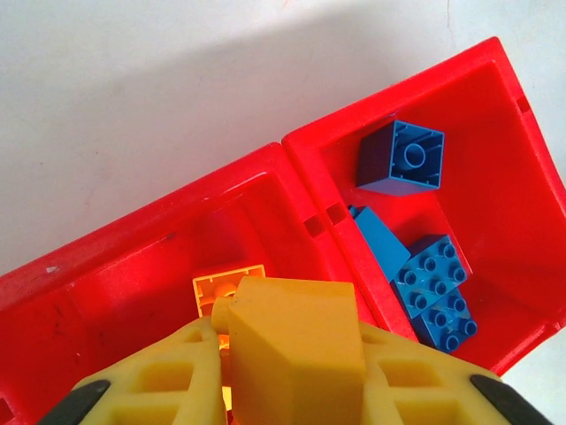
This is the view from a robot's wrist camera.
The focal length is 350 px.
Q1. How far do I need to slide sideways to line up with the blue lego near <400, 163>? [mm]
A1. 61 mm to the right

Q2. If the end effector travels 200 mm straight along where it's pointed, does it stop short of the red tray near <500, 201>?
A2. no

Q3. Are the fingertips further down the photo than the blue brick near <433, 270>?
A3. yes

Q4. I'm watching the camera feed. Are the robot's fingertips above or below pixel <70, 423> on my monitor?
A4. above

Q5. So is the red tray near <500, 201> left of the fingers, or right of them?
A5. right

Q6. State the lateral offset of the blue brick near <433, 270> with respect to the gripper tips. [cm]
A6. 8.7 cm to the right

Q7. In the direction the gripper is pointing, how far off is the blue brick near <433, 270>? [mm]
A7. 102 mm

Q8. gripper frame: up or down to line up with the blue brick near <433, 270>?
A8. down

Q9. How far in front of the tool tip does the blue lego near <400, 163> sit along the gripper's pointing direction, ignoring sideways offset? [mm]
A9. 112 mm

